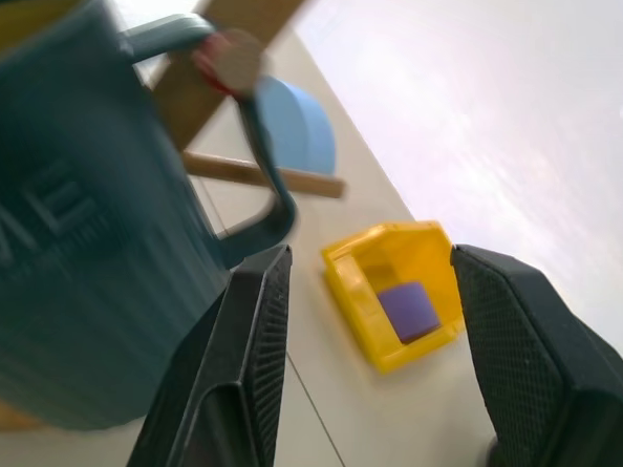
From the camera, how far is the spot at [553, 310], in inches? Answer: around 2.6 inches
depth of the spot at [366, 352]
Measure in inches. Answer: around 14.1 inches
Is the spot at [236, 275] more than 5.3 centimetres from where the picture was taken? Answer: yes
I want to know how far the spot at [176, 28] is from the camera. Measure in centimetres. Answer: around 10.5 centimetres
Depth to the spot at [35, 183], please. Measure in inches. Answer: around 3.1 inches
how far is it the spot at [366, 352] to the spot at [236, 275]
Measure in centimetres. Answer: around 30.0 centimetres
